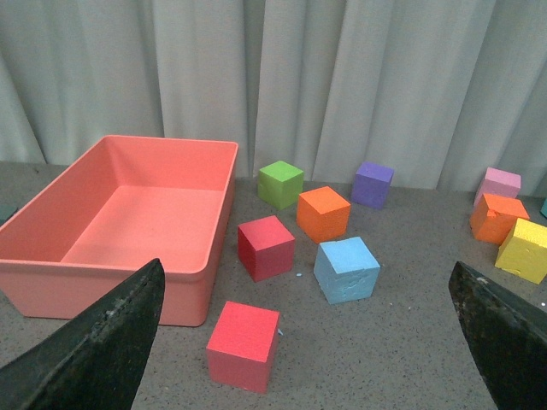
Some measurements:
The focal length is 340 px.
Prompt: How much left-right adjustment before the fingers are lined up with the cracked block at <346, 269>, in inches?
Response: Roughly 3.2 inches right for the cracked block at <346, 269>.

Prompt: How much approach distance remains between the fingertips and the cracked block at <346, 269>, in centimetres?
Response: Something like 25.0 centimetres.

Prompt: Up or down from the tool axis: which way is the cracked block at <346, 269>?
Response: For pointing at the cracked block at <346, 269>, the required vertical shift in the gripper's frame is down.

